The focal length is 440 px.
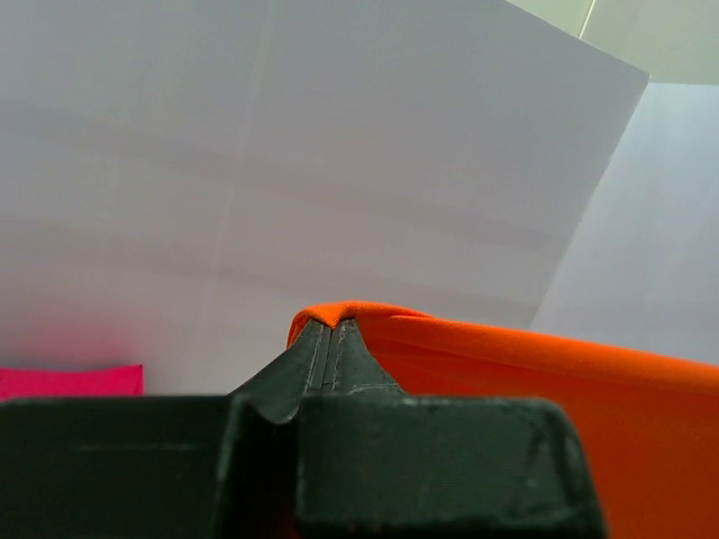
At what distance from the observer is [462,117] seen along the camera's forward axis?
2.874 feet

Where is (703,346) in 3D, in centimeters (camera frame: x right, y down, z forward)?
(64.7, 13.3, 80.0)

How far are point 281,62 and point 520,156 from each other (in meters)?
0.542

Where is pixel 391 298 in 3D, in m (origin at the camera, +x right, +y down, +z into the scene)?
(0.092, 0.055, 1.004)

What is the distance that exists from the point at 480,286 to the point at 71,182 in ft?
2.847

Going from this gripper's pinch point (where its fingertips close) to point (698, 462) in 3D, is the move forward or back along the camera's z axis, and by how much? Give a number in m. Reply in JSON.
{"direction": "forward", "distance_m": 0.047}

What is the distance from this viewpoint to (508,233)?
1.029m

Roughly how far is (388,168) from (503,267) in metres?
0.404

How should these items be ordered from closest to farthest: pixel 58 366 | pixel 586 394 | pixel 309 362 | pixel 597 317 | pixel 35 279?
1. pixel 309 362
2. pixel 586 394
3. pixel 35 279
4. pixel 58 366
5. pixel 597 317

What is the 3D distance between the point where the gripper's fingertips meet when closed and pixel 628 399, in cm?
13.4

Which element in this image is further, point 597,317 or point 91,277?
point 597,317

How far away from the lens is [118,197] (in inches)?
29.35

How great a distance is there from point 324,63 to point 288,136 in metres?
0.138

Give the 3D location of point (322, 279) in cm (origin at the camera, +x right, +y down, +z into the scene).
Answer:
(-5.9, 1.1, 92.9)

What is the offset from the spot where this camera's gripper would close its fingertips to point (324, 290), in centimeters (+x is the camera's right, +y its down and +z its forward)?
(-5.2, 1.8, 79.2)

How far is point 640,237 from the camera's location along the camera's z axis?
938 mm

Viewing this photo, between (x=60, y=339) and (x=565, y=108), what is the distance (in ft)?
3.672

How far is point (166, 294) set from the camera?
84.1 centimetres

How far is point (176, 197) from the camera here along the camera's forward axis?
0.775 meters

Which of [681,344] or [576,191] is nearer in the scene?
[681,344]

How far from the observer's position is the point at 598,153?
1.014 metres

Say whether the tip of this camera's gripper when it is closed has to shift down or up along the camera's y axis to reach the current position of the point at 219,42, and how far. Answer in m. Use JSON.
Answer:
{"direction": "up", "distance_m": 0.387}

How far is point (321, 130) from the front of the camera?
2.640ft

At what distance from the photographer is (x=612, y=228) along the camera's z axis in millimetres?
1002

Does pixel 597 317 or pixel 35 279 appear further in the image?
pixel 597 317

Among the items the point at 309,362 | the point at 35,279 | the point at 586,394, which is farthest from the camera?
the point at 35,279

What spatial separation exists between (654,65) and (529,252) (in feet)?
1.675
